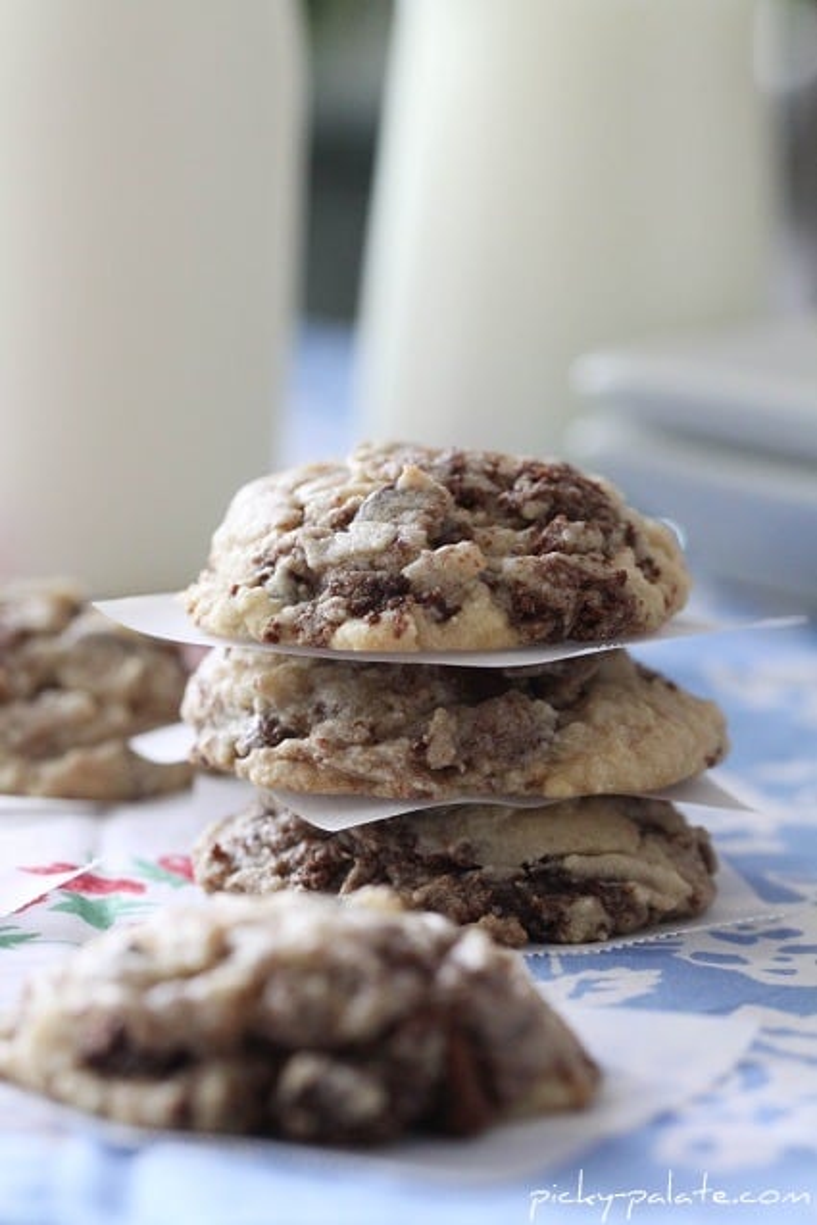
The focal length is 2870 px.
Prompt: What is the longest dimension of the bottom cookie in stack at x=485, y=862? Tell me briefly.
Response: In real life, the bottom cookie in stack at x=485, y=862 is about 3.0in long.

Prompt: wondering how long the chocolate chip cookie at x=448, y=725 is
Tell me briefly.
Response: The overall length of the chocolate chip cookie at x=448, y=725 works out to 3.1in.

